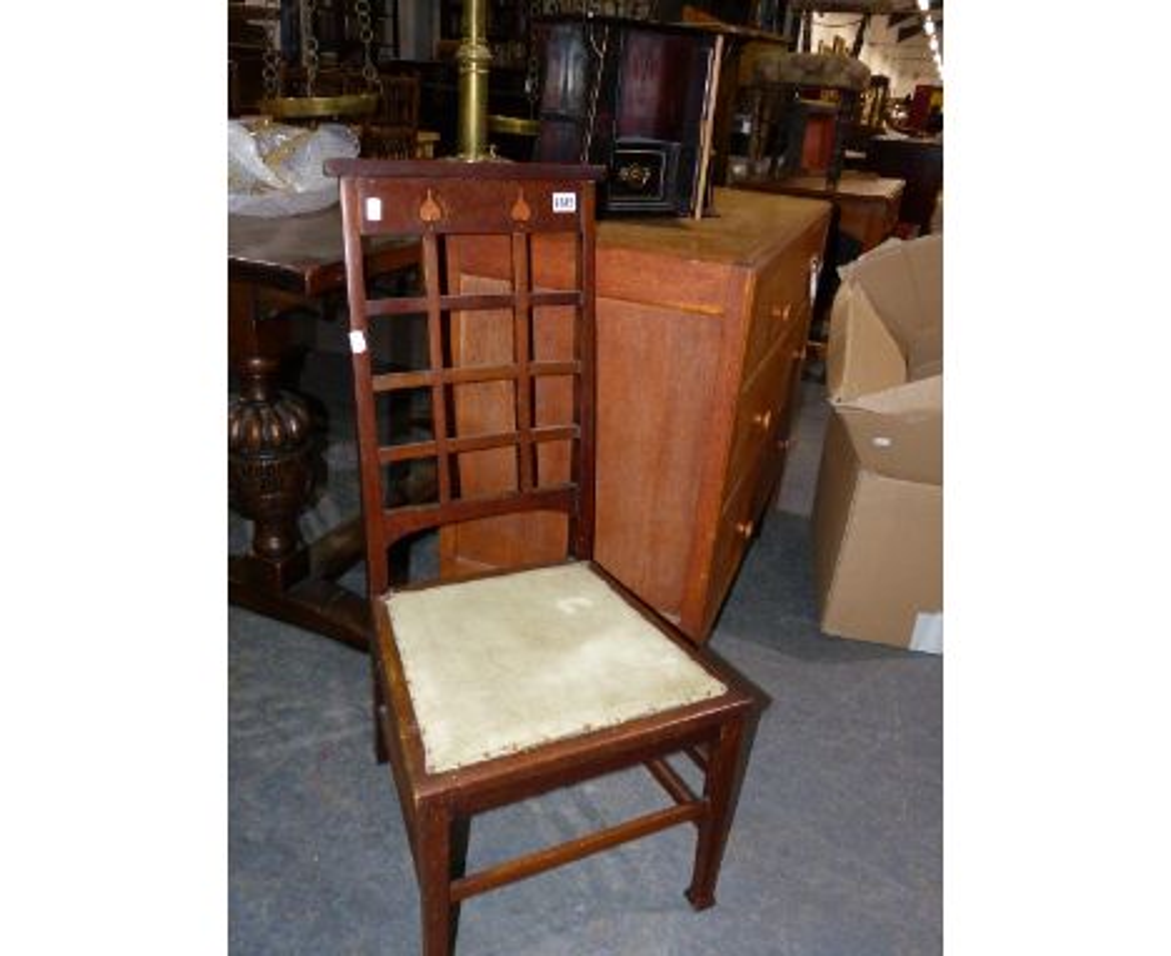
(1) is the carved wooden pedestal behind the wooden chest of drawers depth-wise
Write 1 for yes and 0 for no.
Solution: 1
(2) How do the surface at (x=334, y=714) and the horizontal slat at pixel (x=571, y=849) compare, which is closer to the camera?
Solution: horizontal slat at pixel (x=571, y=849)
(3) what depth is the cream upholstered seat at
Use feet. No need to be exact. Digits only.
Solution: 5
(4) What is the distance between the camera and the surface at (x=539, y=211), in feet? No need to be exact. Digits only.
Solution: 5
